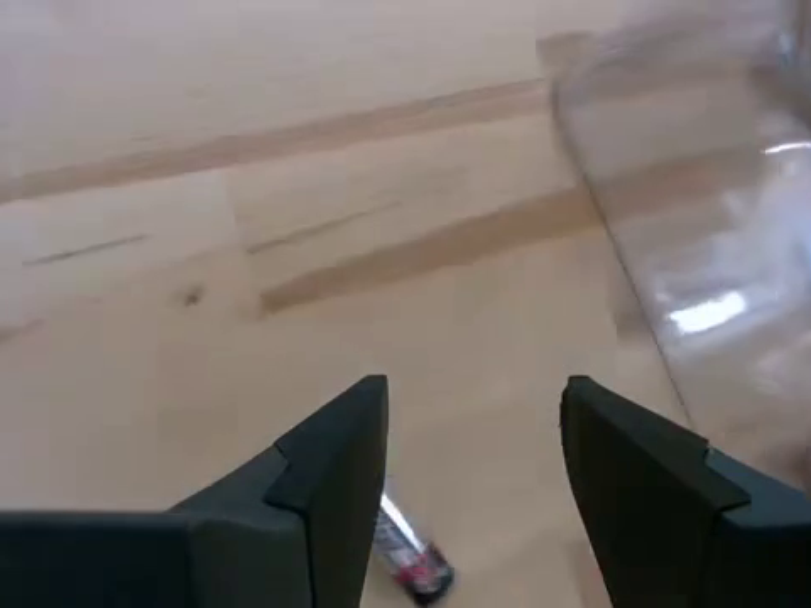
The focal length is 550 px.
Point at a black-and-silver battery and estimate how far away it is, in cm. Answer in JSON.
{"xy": [414, 559], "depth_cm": 15.7}
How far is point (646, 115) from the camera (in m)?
0.21
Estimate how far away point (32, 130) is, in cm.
13.8
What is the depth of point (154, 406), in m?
0.14
